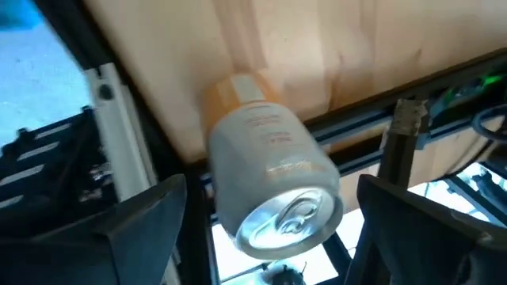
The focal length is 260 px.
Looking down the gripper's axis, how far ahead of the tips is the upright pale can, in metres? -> Around 0.020 m.
